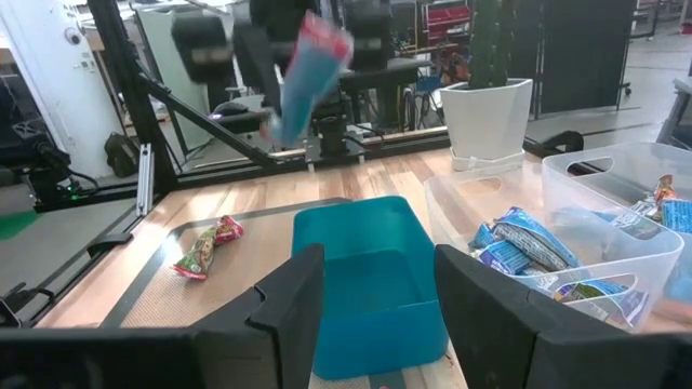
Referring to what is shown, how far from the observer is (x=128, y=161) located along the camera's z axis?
3.175 meters

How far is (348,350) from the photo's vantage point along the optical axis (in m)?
0.256

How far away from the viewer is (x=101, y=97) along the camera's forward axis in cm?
319.5

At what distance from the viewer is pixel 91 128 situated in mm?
3127

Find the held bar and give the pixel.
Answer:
[308, 70]

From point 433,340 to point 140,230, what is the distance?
0.527 metres

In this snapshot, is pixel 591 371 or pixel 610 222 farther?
pixel 610 222

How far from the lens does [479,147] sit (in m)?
0.582

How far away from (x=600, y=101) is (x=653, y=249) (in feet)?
14.240

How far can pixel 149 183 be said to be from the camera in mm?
686

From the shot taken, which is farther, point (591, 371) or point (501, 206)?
point (501, 206)

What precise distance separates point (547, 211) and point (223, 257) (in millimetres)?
408

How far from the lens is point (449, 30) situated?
130.16 inches

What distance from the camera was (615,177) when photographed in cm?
43.1

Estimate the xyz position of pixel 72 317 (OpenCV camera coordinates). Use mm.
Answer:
(-310, 136, 391)

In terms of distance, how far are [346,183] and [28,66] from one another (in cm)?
335.0

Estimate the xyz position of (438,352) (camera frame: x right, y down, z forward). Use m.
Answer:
(0.069, 0.120, 0.268)

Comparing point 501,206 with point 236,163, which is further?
point 236,163
